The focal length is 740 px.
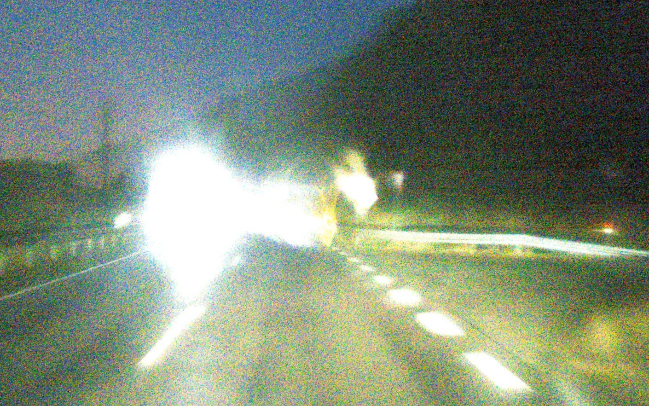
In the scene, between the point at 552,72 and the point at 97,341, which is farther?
the point at 552,72

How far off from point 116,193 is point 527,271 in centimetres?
2002

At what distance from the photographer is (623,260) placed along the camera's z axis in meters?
21.1

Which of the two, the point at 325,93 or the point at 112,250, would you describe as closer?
the point at 112,250

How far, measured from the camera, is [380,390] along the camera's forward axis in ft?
20.9

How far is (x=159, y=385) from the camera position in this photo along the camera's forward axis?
21.4ft

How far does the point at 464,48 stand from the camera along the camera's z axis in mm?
32258

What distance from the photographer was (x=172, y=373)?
707 centimetres

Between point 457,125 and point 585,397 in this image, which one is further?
point 457,125

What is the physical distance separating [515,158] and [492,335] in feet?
85.1

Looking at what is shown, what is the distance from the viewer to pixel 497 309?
37.5 feet

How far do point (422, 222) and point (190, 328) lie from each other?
2873 centimetres

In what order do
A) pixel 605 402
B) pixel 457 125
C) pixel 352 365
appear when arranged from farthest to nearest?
pixel 457 125 → pixel 352 365 → pixel 605 402

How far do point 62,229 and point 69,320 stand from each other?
13.9 meters

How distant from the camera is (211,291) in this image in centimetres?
1340

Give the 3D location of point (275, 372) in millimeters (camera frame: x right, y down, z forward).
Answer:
(-468, 1540, 7088)

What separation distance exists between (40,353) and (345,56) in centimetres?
2977

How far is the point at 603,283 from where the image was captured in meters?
15.0

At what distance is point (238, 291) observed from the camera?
1356cm

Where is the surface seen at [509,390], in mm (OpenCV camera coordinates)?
(1658, 1601, 6638)

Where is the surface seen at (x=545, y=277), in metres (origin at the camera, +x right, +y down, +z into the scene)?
(4.93, 1.58, 16.55)

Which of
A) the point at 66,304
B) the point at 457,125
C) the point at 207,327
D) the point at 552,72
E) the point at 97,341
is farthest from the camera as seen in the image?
the point at 457,125

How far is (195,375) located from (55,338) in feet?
9.16
